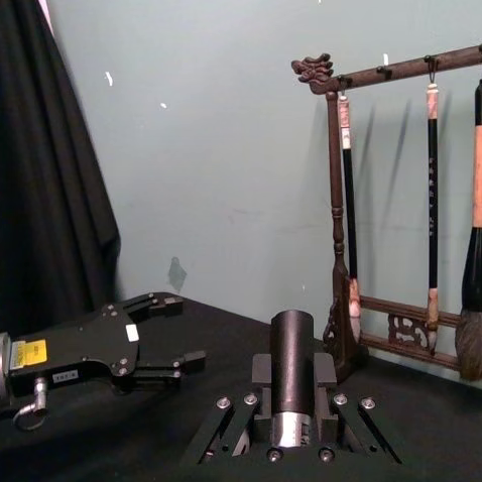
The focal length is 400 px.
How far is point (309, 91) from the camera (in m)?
0.49
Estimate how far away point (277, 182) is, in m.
0.56
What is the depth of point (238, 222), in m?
0.64
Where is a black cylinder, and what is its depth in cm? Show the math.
Pixel: (292, 333)
Endpoints: (291, 311), (293, 411)
Size in pixels = sqrt((293 - 291)^2 + (411 - 311)^2) = 100 px
Real size: about 4.0 cm
Distance = focal length * real size / size in pixels = 400 * 4.0 / 100 = 16.0 cm
